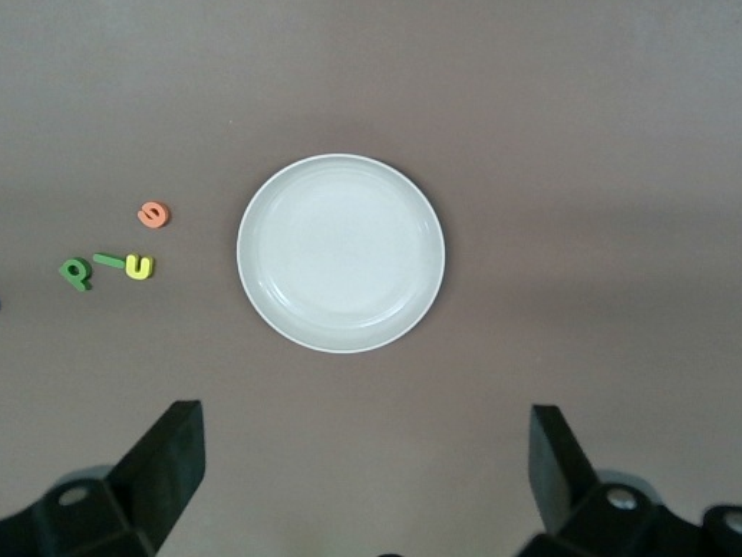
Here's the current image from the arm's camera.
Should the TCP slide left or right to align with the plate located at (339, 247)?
left
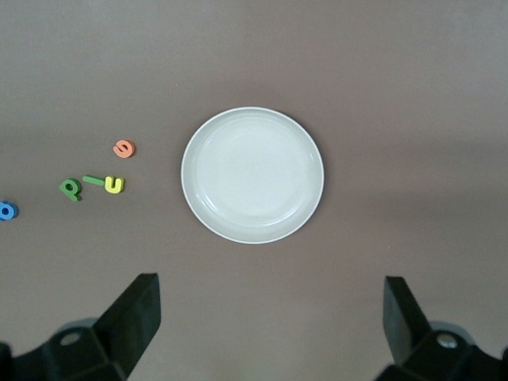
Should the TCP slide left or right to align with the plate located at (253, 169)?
left
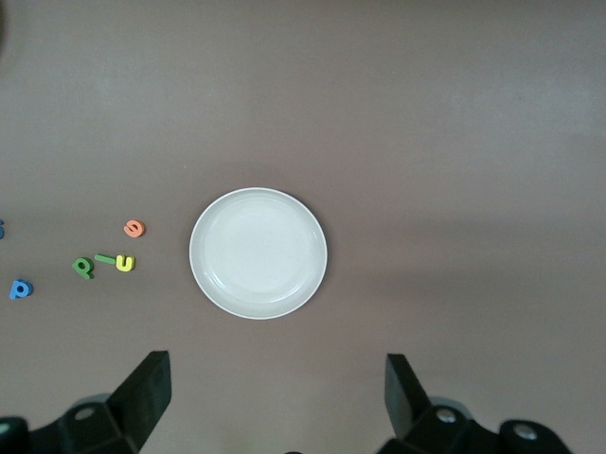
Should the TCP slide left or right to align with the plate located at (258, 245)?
left
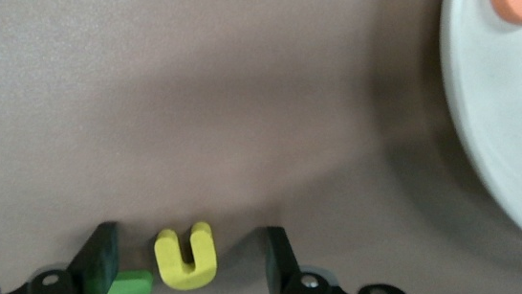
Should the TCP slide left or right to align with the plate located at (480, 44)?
right
